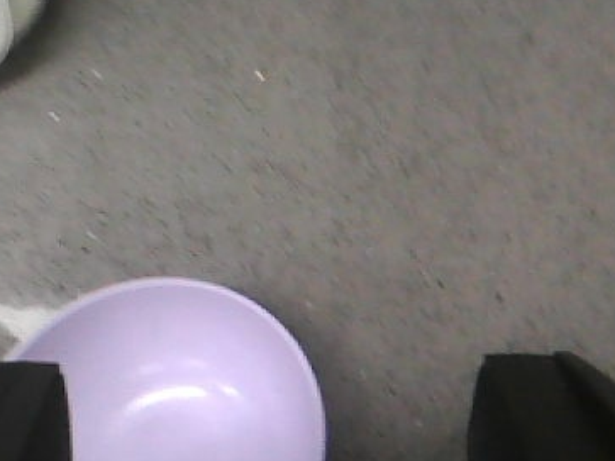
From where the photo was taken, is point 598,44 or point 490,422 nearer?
point 490,422

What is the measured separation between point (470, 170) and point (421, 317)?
0.302 ft

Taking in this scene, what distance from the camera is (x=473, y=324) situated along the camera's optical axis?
0.40 m

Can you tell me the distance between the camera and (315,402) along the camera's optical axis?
0.31 meters

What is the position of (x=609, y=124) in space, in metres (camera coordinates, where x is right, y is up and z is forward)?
(0.163, 0.058, 0.461)

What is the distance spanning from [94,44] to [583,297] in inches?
12.51

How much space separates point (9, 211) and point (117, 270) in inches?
2.91

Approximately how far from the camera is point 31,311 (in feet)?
1.34

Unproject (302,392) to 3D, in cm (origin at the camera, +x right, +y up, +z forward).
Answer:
(-0.2, -6.1, 31.9)

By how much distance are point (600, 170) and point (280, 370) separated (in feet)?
0.71

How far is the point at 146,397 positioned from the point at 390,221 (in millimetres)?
152

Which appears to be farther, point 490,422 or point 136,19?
point 136,19

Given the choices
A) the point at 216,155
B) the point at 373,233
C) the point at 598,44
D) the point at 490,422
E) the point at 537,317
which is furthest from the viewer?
the point at 598,44

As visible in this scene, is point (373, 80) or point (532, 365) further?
point (373, 80)

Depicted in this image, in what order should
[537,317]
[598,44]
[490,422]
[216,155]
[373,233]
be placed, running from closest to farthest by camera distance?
1. [490,422]
2. [537,317]
3. [373,233]
4. [216,155]
5. [598,44]

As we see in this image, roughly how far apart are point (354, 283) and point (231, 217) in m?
0.07

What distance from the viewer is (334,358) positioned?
39.1 centimetres

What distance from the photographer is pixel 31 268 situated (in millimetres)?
422

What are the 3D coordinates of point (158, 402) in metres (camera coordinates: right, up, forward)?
(-0.064, -0.074, 0.364)

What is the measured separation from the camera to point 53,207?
443 millimetres

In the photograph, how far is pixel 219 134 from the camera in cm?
46.7

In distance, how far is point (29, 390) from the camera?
103 mm

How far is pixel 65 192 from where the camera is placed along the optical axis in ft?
1.47
